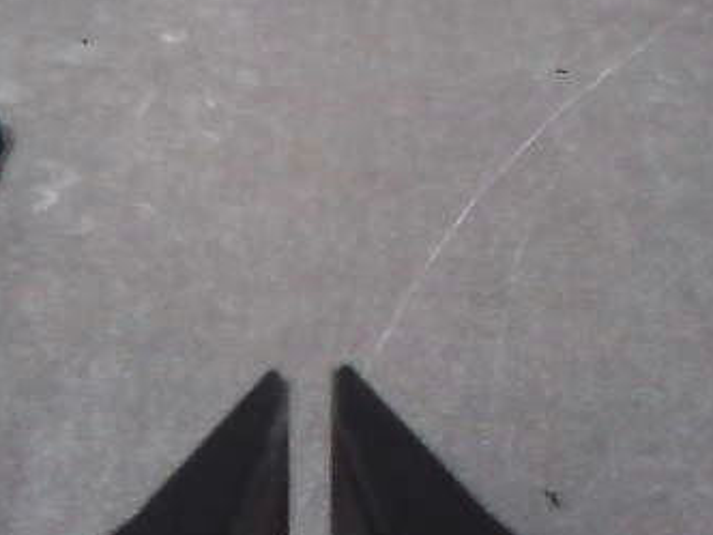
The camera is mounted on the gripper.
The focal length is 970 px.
nearer the camera, the spot at pixel (3, 127) or the spot at pixel (638, 346)	spot at pixel (638, 346)
the spot at pixel (426, 308) depth estimate (m)	0.317
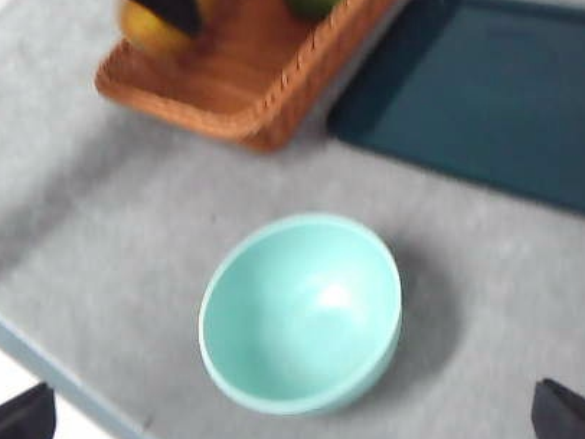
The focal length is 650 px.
nearer the camera, the dark tray near (542, 104) or the spot at pixel (411, 41)	dark tray near (542, 104)
the basket near (255, 46) depth estimate (m)	0.569
